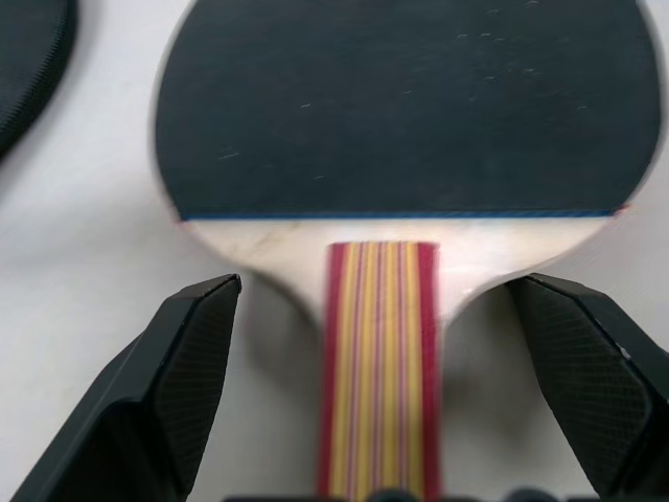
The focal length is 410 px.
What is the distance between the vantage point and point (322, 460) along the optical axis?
0.075 m

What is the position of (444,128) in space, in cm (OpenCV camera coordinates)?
(2.7, -2.9, 9.7)

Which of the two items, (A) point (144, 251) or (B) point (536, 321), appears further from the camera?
(A) point (144, 251)

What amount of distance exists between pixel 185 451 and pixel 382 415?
0.035 m

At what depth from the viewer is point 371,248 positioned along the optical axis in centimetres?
9.1

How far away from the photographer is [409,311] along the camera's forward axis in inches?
3.30

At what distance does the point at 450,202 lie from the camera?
0.093 metres

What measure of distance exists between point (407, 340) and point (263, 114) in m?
0.066

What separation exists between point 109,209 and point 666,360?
145mm

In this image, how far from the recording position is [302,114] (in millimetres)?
103

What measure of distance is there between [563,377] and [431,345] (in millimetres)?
26

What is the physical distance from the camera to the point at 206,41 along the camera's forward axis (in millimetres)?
113

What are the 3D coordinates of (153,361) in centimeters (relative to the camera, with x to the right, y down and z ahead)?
(-2.8, 1.7, 6.4)

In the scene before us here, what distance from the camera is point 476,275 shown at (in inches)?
3.45

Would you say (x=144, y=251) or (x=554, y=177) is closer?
(x=554, y=177)

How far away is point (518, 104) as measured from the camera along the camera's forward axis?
0.317ft

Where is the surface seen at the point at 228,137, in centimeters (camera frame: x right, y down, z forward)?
(-2.6, -2.9, 10.4)

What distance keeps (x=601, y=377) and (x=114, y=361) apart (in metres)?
0.081

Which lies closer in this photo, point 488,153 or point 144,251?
point 488,153

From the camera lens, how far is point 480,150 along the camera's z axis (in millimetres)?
95

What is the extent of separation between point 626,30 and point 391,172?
0.228ft
